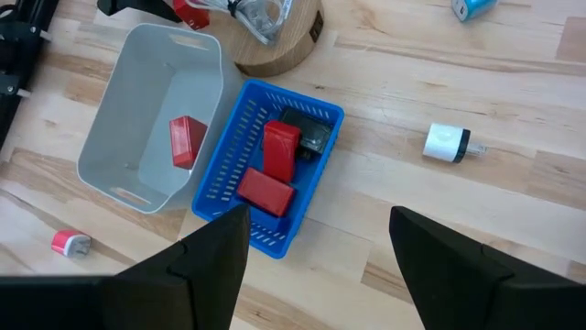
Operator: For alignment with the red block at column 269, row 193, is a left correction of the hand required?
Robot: yep
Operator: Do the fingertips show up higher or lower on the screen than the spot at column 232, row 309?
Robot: The fingertips are higher in the image.
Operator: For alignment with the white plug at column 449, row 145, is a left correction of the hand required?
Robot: nope
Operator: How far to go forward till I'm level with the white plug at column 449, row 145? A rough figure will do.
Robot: Still 6in.
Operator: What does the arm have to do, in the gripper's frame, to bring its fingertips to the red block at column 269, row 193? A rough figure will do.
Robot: It's 1in left, 3in down and 8in forward.
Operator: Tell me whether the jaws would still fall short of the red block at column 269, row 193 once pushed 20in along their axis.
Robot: nope
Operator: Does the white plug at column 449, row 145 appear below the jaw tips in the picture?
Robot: Nope.
